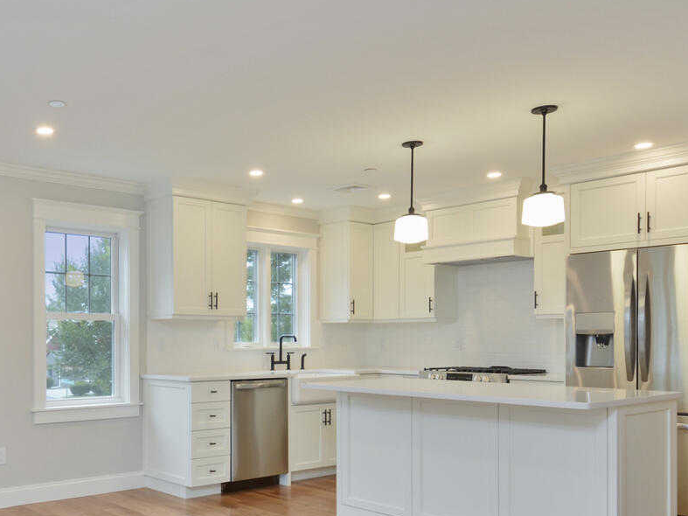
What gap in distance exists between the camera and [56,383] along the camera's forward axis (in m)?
5.24

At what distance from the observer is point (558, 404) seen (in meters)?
3.71

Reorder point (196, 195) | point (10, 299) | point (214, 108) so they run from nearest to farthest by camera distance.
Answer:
point (214, 108)
point (10, 299)
point (196, 195)

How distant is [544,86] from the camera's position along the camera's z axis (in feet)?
13.4

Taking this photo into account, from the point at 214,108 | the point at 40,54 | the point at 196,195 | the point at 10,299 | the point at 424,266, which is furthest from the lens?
the point at 424,266

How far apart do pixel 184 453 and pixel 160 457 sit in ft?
1.01

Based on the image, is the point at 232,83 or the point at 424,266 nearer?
the point at 232,83

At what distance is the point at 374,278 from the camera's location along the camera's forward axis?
7.44 meters

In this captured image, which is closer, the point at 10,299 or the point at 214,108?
the point at 214,108

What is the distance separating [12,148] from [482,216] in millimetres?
3785

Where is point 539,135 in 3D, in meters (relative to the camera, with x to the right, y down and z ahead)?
(1.10, -0.70, 5.06)

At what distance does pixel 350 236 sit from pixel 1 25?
4.68 meters

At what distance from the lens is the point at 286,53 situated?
11.1 feet

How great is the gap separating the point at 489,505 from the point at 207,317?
2.71 metres

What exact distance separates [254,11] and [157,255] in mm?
3181

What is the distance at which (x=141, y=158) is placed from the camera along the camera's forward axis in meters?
5.08

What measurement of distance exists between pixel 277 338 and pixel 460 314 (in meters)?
1.66

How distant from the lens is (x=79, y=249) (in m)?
5.54

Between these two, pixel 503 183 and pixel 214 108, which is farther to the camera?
pixel 503 183

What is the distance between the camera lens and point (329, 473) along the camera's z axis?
260 inches

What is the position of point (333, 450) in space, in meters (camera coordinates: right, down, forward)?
(-0.11, 1.71, 6.61)

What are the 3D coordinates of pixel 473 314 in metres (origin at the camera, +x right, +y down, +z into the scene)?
(1.09, 0.54, 7.19)

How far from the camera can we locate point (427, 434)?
453 cm
